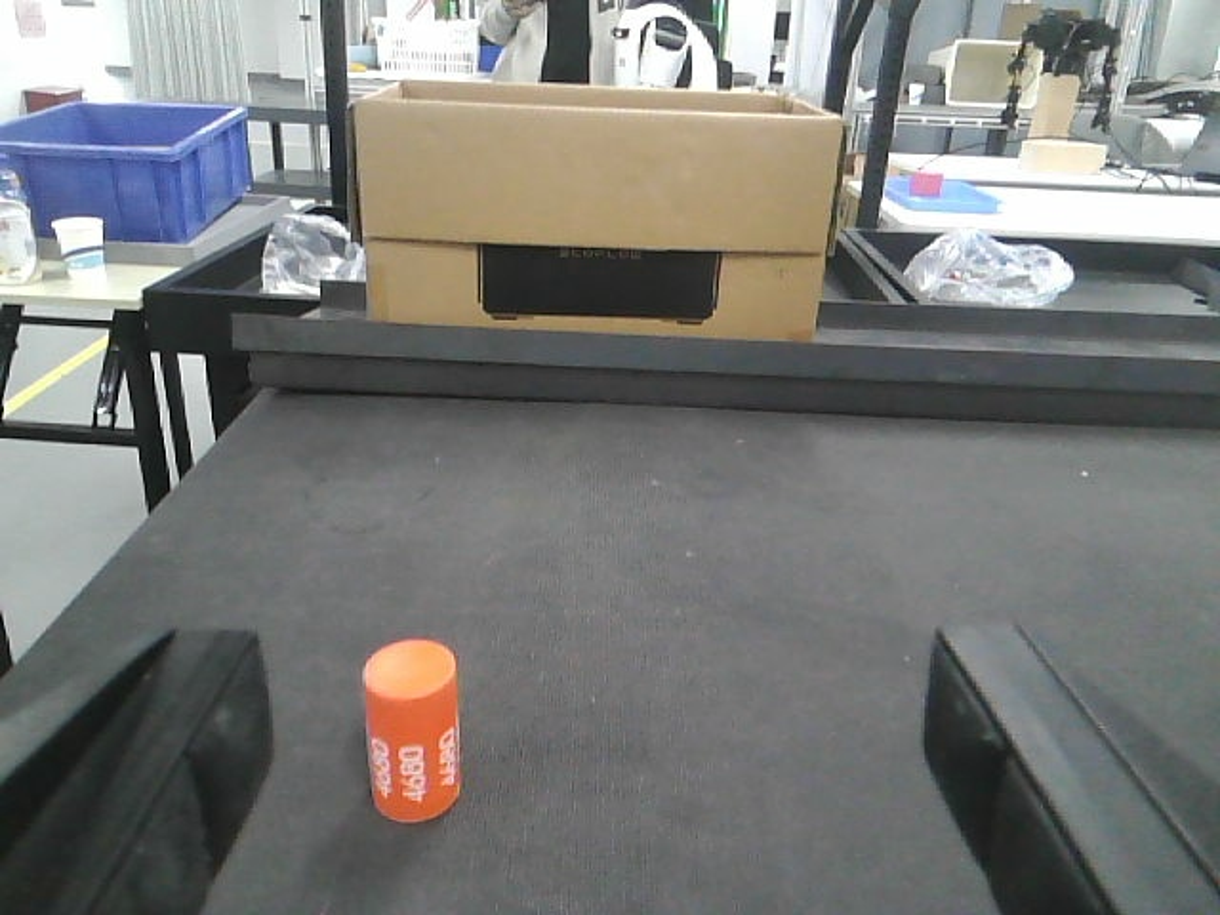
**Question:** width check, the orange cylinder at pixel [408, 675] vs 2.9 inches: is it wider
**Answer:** no

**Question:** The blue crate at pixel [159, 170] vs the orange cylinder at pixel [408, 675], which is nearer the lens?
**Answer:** Closer: the orange cylinder

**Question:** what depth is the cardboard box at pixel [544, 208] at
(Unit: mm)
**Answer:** Looks like 920 millimetres.

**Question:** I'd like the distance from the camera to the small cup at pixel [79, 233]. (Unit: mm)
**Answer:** Around 1437 millimetres.

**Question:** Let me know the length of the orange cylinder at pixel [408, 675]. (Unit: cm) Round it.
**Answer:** 9 centimetres or so.

